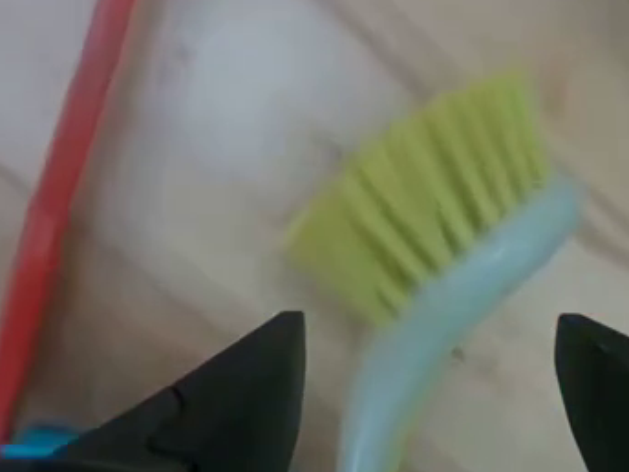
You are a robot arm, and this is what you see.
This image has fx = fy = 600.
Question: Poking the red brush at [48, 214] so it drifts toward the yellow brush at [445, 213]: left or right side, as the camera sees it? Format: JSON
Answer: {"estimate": "left"}

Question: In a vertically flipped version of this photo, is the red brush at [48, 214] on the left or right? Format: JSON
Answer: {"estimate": "left"}

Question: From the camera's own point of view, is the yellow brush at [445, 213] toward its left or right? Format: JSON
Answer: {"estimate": "right"}

